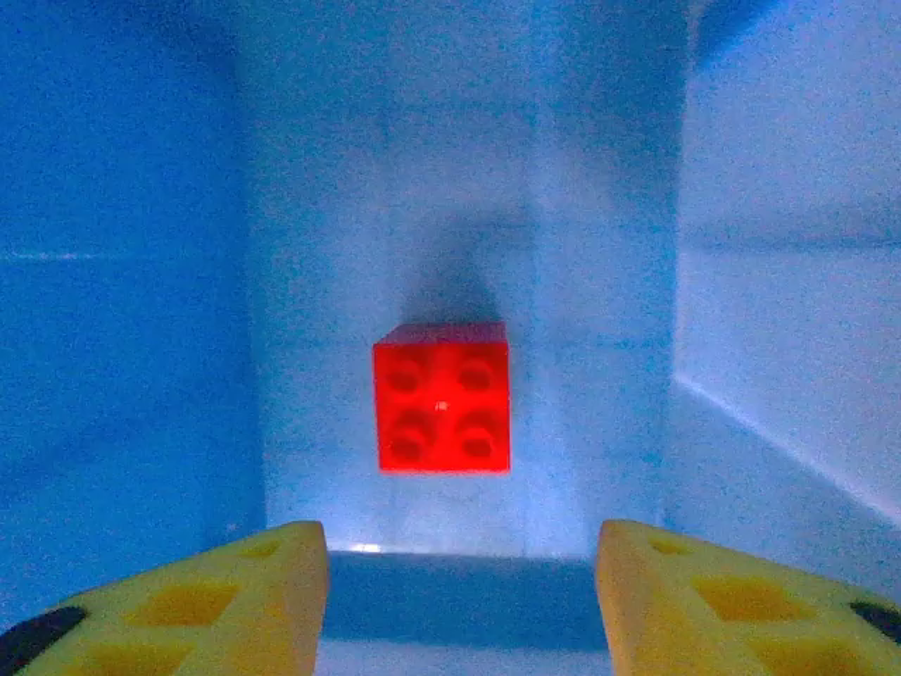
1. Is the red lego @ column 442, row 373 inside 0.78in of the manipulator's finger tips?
Nope.
